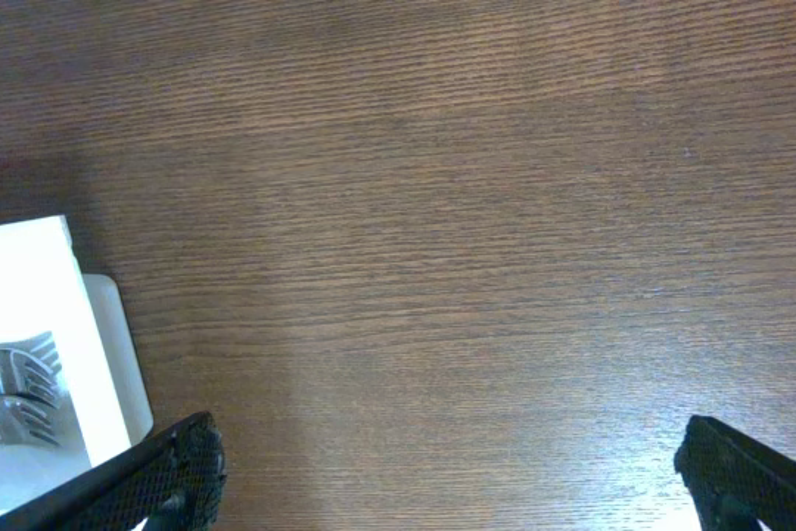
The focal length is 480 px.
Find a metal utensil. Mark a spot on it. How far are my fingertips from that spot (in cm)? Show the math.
Where the fingertips would meet: at (448, 439), depth ≈ 9.5 cm
Metal utensil: at (16, 375), depth ≈ 23.0 cm
Forward = object depth - fingertip depth = 23.0 - 9.5 = 13.5 cm
Right of the fingertips ≈ -21.0 cm
Down from the fingertips ≈ 1.9 cm
Total distance = sqrt(forward^2 + right^2 + down^2) = sqrt(13.5^2 + (-21.0)^2 + 1.9^2) = 25.0 cm
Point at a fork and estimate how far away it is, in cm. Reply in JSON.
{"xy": [16, 419], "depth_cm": 23.3}
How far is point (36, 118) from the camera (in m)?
0.22
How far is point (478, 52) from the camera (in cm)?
20.5
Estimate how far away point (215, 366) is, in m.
0.23
